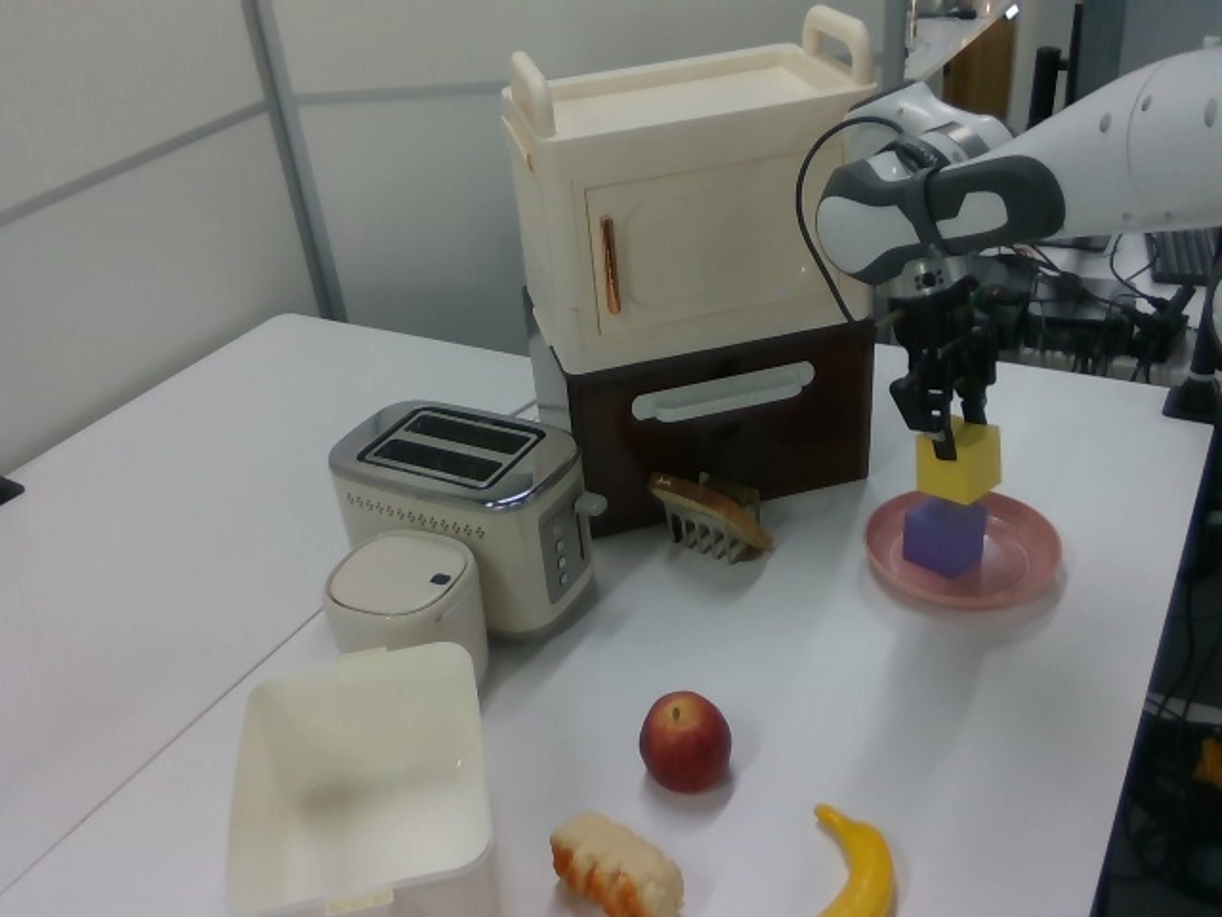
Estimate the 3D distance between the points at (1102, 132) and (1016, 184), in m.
0.062
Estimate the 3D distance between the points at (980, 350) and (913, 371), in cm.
10.0
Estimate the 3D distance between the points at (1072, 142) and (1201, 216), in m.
0.097
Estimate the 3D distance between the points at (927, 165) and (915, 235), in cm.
8.6
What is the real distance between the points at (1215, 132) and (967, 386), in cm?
52.1
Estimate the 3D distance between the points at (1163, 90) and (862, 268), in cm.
29.0
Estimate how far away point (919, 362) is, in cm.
111.1
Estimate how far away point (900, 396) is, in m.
1.110
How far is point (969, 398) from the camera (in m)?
1.170
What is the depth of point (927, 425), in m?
1.115
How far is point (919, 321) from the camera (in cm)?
108.8
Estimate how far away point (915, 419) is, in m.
1.132
